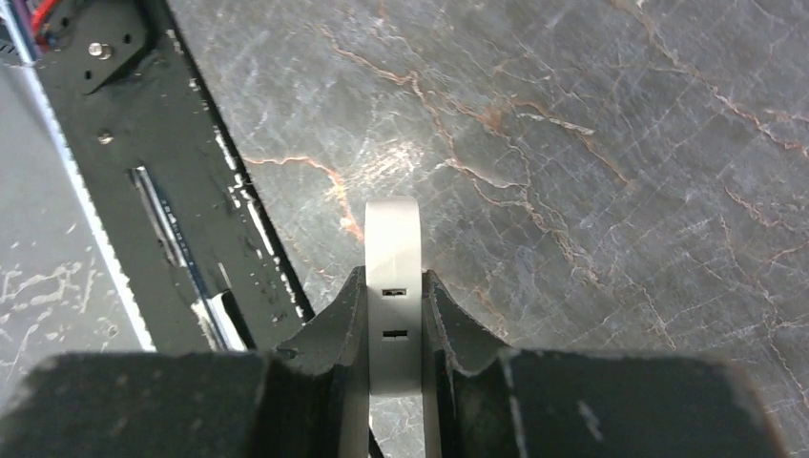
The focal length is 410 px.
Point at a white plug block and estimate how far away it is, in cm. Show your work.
Position in the image: (391, 214)
Edges: (393, 197), (393, 396)
Size in the image = 396 − 197 = 199 px
Physical size ≈ 5.9 cm
Depth = focal length × physical size / size in the image = 410 × 5.9 / 199 = 12.2 cm
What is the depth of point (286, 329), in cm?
24.3
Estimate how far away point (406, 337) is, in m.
0.12
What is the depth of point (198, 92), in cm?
25.0
